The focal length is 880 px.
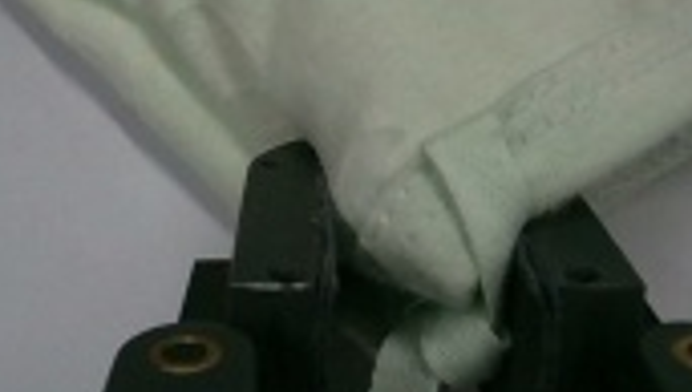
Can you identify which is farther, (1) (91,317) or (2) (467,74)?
(1) (91,317)

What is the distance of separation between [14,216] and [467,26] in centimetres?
6.8

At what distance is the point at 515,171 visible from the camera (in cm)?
8.1

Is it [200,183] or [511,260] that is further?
[200,183]

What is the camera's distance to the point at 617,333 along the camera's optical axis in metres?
0.072

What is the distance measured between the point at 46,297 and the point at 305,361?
5.5 centimetres

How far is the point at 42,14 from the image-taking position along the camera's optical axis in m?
0.120

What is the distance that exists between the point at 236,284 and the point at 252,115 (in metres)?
0.029

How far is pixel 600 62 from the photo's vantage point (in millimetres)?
85

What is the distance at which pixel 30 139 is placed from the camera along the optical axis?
0.405 ft

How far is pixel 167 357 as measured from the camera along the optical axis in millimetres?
67

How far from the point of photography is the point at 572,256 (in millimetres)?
75

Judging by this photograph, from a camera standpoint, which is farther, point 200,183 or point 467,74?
point 200,183

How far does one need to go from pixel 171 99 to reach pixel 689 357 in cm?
6.1

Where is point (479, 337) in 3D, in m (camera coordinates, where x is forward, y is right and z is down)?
(0.082, 0.012, 0.013)

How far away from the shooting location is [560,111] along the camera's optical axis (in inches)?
3.27

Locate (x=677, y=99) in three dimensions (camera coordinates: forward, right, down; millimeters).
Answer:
(86, 32, -9)

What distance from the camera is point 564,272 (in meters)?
0.073

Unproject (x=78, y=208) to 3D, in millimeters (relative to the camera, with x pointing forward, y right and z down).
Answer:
(119, -36, 2)
